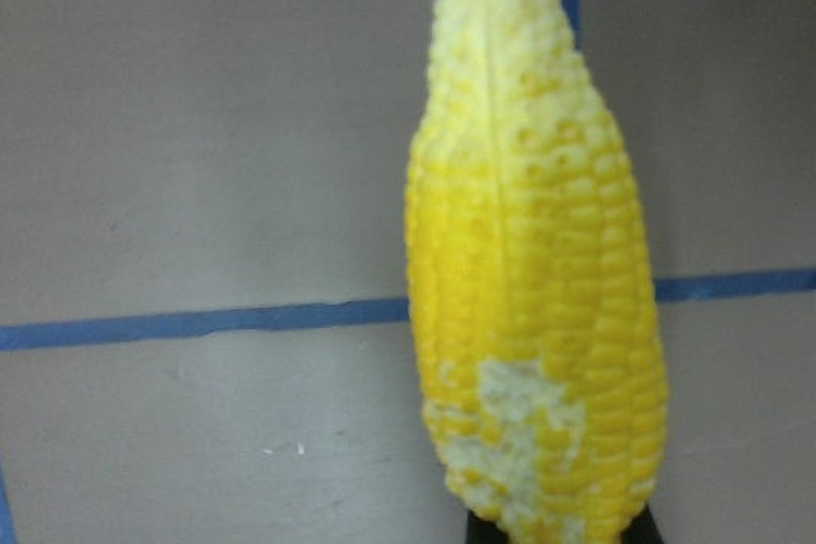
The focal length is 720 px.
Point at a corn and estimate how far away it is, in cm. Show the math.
Pixel: (543, 369)
Edges: (411, 294), (649, 265)
Size in pixels = sqrt((649 - 411)^2 + (294 - 265)^2) = 240 px
Real size ≈ 4.3 cm
Distance = focal length * real size / size in pixels = 720 * 4.3 / 240 = 12.9 cm
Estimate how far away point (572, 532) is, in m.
0.127
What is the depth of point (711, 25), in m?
0.268
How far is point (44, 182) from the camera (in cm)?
26.6
